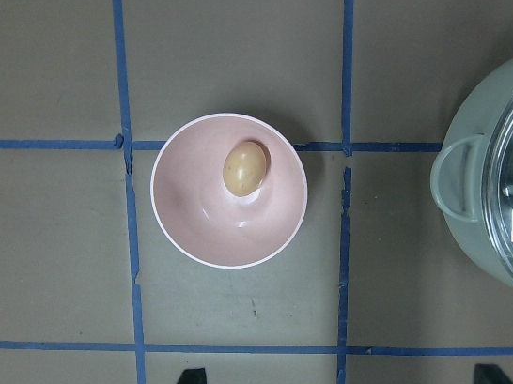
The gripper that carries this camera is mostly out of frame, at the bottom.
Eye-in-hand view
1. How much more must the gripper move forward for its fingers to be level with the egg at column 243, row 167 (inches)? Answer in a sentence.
Moving straight along its axis, the tool tip reaches the level of the egg at column 243, row 167 after 11.4 inches.
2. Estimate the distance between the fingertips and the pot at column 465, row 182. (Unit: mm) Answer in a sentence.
The gap between the jaw tips and the pot at column 465, row 182 is about 248 millimeters.
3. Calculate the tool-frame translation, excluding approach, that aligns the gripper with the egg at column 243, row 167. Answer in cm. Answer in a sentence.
To line the gripper up with the egg at column 243, row 167 in its own frame, it should move 7.3 centimeters left and 8.3 centimeters up.
